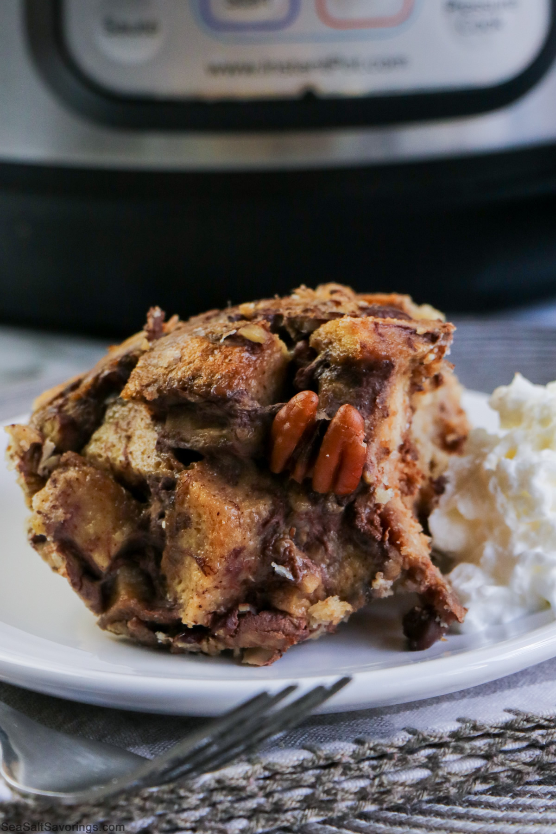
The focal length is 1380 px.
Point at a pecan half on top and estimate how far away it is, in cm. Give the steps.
Location: (331, 450)
Edges: (278, 413), (361, 475)
Span in pixels = √((361 − 278)² + (475 − 413)²) = 104 px
Actual span ≈ 2.2 cm
Depth = focal length × actual span / span in pixels = 1380 × 2.2 / 104 = 29.2 cm
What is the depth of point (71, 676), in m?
0.273
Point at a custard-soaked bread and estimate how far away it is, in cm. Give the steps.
Location: (251, 471)
Edges: (31, 531), (461, 414)
Span in pixels = √((461 − 31)² + (531 − 414)²) = 446 px
Actual span ≈ 9.6 cm
Depth = focal length × actual span / span in pixels = 1380 × 9.6 / 446 = 29.7 cm
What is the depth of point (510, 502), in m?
0.316
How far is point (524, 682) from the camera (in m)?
0.298
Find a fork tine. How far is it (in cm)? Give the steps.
Location: (256, 732)
Edges: (164, 780), (349, 679)
Span in pixels = √((349 − 164)² + (780 − 679)²) = 211 px
Actual span ≈ 3.9 cm
Depth = focal length × actual span / span in pixels = 1380 × 3.9 / 211 = 25.5 cm
